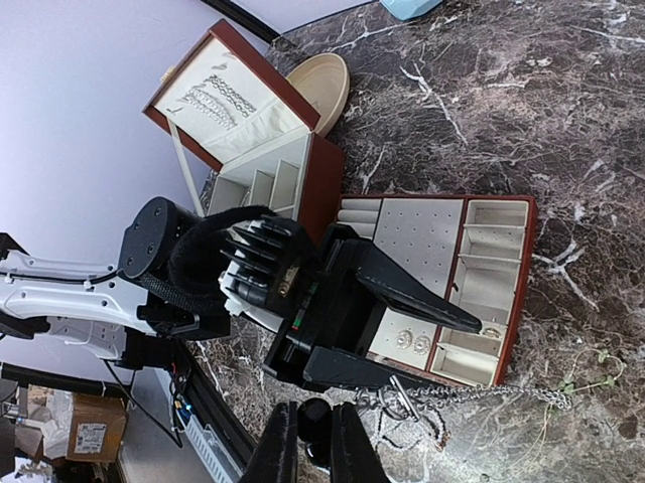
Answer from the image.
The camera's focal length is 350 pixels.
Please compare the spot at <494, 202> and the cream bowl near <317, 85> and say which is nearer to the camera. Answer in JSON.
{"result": "spot at <494, 202>"}
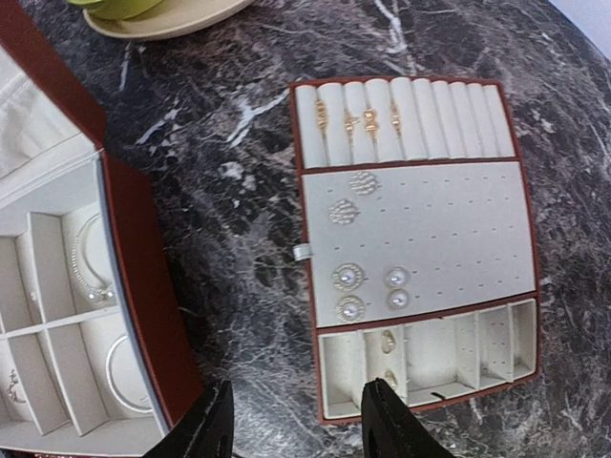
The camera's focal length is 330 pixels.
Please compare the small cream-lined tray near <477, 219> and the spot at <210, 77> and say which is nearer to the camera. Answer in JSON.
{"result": "small cream-lined tray near <477, 219>"}
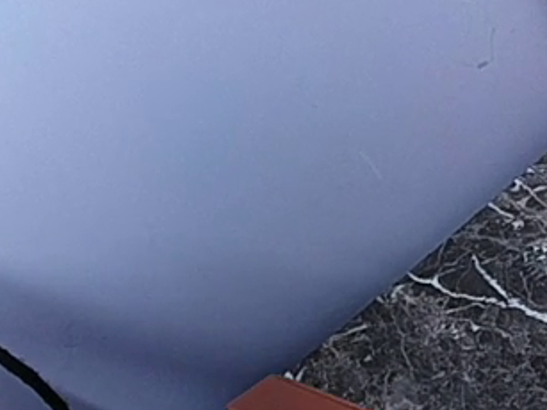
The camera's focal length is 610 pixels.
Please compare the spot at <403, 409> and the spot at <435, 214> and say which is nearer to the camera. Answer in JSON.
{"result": "spot at <403, 409>"}
